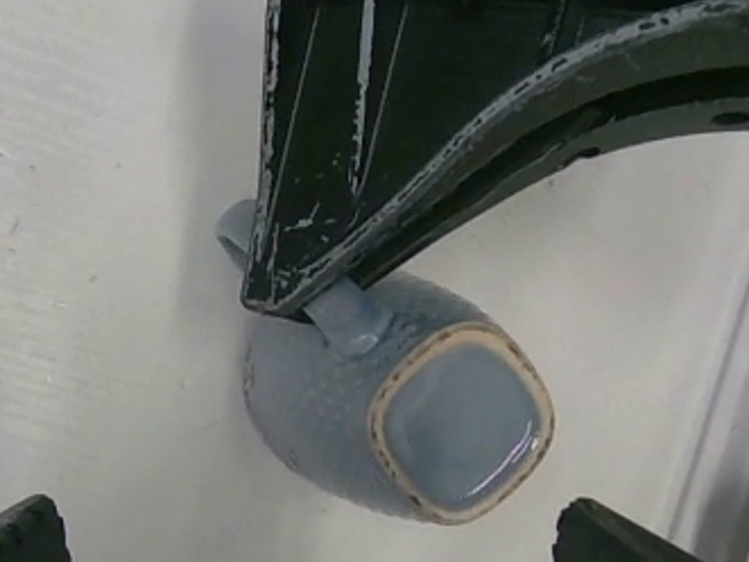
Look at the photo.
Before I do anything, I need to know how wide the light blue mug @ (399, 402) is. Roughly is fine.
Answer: Roughly 0.06 meters
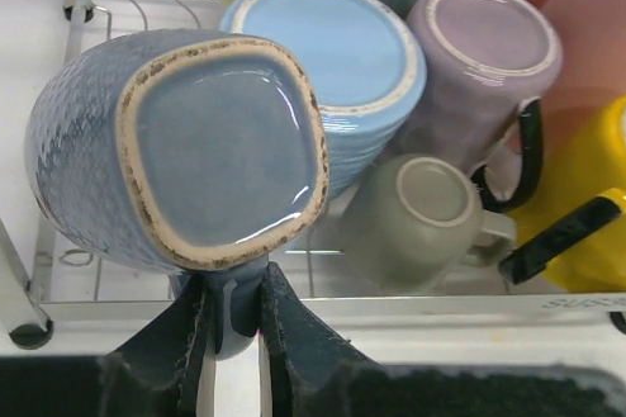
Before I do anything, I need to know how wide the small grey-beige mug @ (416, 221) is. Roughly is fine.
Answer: Roughly 0.07 meters
